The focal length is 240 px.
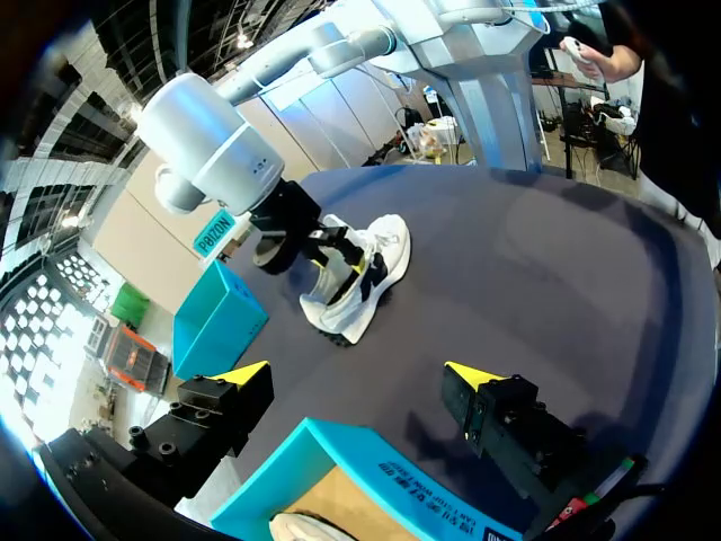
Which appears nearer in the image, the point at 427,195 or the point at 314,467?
the point at 314,467

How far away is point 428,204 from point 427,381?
1.350 feet

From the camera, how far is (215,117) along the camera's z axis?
17.2 cm

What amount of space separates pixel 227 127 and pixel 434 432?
1.463 ft

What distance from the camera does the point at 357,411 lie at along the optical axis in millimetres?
338

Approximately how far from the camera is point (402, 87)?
7.603 ft

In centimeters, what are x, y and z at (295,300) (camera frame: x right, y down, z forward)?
(-16.0, 6.1, 59.3)

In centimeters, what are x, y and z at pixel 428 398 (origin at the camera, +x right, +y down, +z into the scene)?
(10.0, 17.4, 29.8)

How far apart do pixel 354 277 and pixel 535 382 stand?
0.33 metres

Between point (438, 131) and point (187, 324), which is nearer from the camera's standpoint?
point (187, 324)

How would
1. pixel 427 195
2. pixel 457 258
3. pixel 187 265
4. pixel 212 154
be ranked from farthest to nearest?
pixel 187 265, pixel 427 195, pixel 457 258, pixel 212 154

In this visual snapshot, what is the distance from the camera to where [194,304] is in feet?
2.52

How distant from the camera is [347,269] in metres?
0.42

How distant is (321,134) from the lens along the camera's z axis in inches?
85.78

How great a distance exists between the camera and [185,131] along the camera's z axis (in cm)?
15.8

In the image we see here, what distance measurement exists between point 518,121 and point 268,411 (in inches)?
44.99

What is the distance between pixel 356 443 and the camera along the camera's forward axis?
225 mm

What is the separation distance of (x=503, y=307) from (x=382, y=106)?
3.07 m

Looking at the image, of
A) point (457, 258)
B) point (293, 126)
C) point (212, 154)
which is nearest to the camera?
point (212, 154)

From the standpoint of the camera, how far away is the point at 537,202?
37.7 cm

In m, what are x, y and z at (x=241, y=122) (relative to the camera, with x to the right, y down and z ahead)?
(-0.130, -0.171, 0.201)

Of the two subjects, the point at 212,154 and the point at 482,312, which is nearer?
the point at 212,154

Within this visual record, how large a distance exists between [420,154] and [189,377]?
267.8 cm
